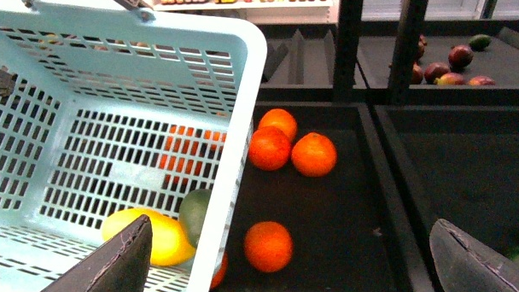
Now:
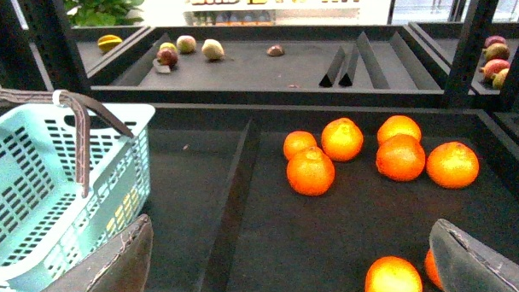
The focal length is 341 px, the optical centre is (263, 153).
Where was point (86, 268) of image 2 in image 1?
on the gripper
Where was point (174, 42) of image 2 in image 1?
hidden
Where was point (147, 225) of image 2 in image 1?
on the gripper
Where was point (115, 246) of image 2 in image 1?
on the gripper
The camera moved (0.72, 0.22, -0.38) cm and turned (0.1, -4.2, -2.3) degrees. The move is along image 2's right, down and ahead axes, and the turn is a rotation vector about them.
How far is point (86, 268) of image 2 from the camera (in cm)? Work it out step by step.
Match in image 1: it moves with the camera, so can't triangulate
Depth ≈ 7.4 cm
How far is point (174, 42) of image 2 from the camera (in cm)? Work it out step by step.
Match in image 1: hidden, so can't triangulate
Depth ≈ 157.7 cm
